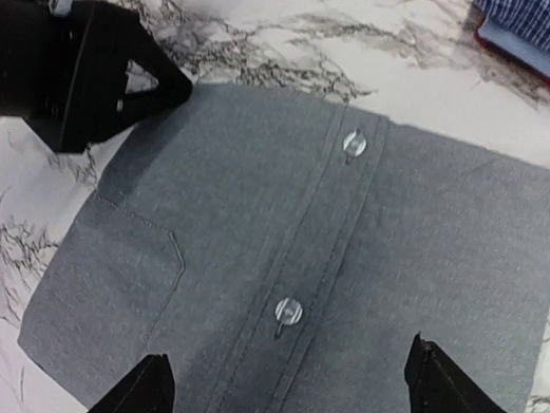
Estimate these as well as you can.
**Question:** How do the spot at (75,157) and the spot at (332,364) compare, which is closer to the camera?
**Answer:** the spot at (332,364)

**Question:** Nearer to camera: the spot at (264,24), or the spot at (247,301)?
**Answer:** the spot at (247,301)

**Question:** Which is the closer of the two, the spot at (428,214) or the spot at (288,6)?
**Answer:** the spot at (428,214)

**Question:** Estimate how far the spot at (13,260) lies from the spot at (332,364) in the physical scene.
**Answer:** 0.236 meters

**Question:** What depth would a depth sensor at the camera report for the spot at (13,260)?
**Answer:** 0.225 meters

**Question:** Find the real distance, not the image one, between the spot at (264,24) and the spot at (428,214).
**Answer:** 0.177 meters

